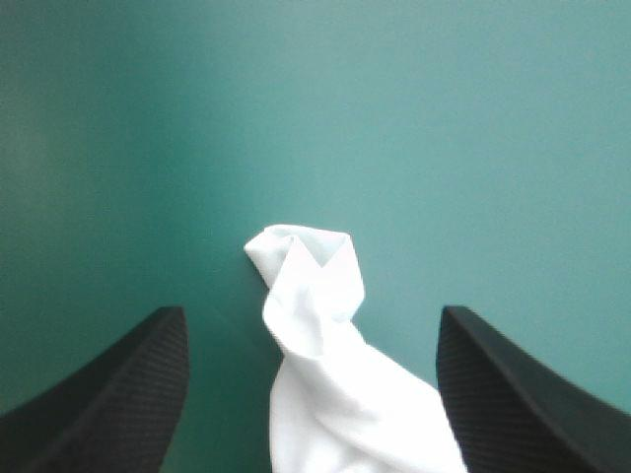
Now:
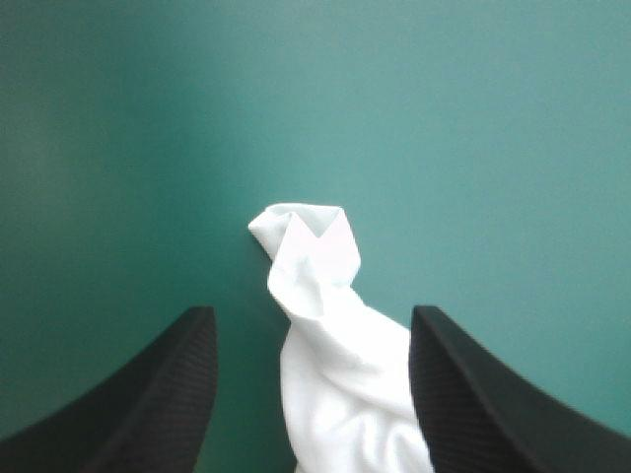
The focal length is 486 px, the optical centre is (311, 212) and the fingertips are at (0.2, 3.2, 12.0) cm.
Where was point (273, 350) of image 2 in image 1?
[263, 387]
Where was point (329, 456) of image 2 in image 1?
out of view
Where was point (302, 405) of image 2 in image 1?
[291, 451]
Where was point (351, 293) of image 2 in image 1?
[352, 329]
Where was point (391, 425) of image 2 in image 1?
out of view
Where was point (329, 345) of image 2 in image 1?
[327, 387]
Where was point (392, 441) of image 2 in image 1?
out of view
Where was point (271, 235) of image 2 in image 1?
[270, 259]
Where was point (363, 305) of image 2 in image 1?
[364, 344]
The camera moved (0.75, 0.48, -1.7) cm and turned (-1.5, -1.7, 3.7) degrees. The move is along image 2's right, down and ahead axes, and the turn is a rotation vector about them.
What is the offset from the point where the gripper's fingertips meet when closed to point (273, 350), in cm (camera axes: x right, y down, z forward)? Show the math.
Match in image 1: (263, 387)
Lens distortion: small
Without the rotation = (263, 387) rotated by (1.5, 1.7, -3.7) degrees = (289, 375)
Disparity in y = 375 - 350 = 25 px
Pixels from centre = 375 - 212 = 163 px
Depth = (focal length · move down - pixels from centre · move ahead) / disparity = (486 · 0.48 - 163 · (-1.7)) / 25 = (233.28 - (-277.1)) / 25 = 510.38 / 25 = 20.4 cm
Right of the camera = (x - centre x) · depth / focal length = (273 - 311) · 20.4 / 486 = -1.6 cm
Down from the camera = (y - centre y) · depth / focal length = (350 - 212) · 20.4 / 486 = 5.8 cm
From the fingertips = (right, down, depth) - fingertips = (-1.6, 5.8, 20.4) - (0.2, 3.2, 12.0) = (-1.8, 2.6, 8.4) cm
Is that point where the fingertips would close? no
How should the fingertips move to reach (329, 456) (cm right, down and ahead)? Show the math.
Match in image 1: out of view, so can't triangulate
Estimated depth ≈ 18.9 cm
Right of the camera = (x - centre x) · depth / focal length = (329 - 311) · 18.9 / 486 = 0.7 cm
Down from the camera = (y - centre y) · depth / focal length = (456 - 212) · 18.9 / 486 = 9.5 cm
From the fingertips = (right, down, depth) - fingertips = (0.7, 9.5, 18.9) - (0.2, 3.2, 12.0) = (0.5, 6.3, 6.9) cm
Is that point where the fingertips would close? no
